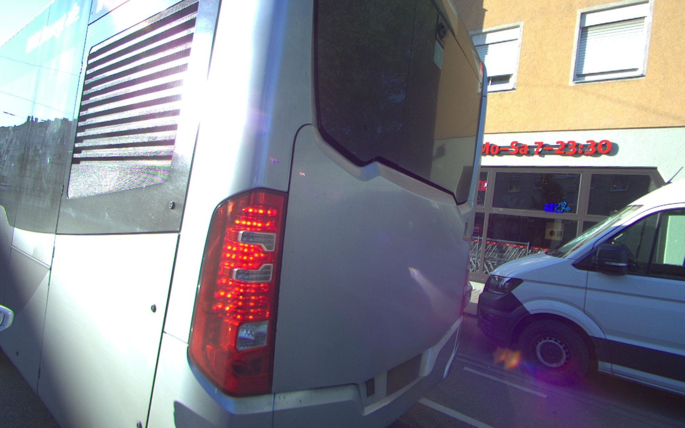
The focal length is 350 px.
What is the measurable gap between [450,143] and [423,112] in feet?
1.45

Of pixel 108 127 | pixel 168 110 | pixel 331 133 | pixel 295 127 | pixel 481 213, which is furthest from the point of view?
pixel 481 213

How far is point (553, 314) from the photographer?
4.03 metres

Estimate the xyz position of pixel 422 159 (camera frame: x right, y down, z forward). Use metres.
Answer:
(0.43, -0.34, 1.91)

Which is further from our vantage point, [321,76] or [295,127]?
[321,76]

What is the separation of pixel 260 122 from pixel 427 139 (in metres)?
1.05

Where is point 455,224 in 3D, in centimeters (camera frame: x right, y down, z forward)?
(75, 0, 237)

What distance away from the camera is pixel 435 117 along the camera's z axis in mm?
1979

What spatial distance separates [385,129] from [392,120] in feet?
0.24

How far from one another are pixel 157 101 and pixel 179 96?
0.65 ft

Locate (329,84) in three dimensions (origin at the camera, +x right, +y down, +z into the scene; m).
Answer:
(-0.05, -0.48, 1.25)

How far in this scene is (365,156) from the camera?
1.44m

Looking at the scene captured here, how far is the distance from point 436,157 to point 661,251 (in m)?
3.09

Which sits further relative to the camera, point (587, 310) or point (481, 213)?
point (587, 310)

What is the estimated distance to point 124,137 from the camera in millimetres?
1739

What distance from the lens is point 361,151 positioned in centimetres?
139

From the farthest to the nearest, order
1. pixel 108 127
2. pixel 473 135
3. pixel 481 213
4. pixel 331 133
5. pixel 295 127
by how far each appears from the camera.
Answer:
pixel 481 213 → pixel 473 135 → pixel 108 127 → pixel 331 133 → pixel 295 127

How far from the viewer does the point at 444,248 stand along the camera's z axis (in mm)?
2242

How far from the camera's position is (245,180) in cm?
116

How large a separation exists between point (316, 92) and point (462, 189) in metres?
1.66

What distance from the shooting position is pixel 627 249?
3712 mm

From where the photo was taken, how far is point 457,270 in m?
2.49
